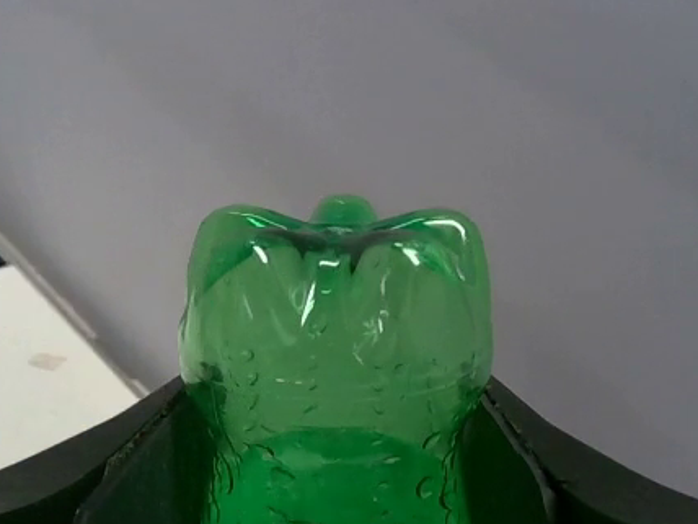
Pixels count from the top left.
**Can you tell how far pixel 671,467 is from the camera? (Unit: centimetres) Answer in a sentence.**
Pixel 671,467 has a depth from the camera of 41.7 centimetres.

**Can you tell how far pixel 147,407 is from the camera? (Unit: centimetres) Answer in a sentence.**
Pixel 147,407 has a depth from the camera of 11.4 centimetres.

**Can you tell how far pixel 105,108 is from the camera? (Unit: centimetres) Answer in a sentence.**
Pixel 105,108 has a depth from the camera of 65.8 centimetres.

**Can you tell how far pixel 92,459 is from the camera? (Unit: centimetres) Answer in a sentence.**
Pixel 92,459 has a depth from the camera of 8.9 centimetres.

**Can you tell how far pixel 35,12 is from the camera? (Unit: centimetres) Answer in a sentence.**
Pixel 35,12 has a depth from the camera of 68.2 centimetres.

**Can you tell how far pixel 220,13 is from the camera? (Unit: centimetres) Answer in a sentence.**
Pixel 220,13 has a depth from the camera of 53.9 centimetres.

